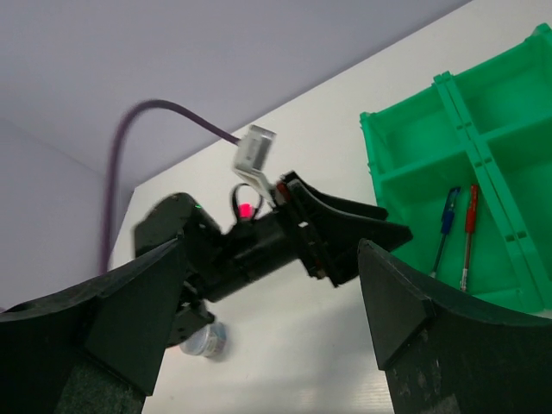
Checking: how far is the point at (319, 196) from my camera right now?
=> Depth: 37.6 cm.
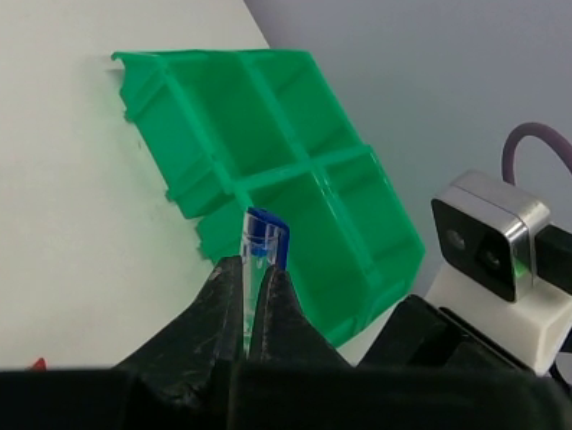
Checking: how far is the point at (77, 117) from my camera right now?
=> Depth: 51.0 cm.
